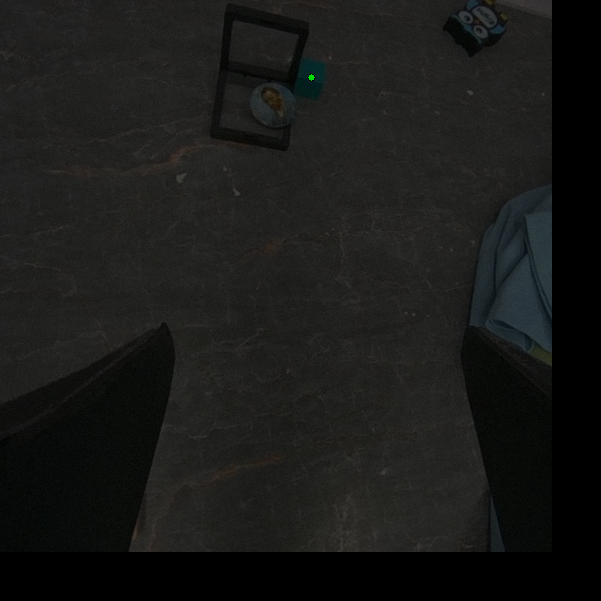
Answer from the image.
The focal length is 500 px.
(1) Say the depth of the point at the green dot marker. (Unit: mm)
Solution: I'd say 458 mm.
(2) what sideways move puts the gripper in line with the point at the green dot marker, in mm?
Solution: Roughly 8 mm left.
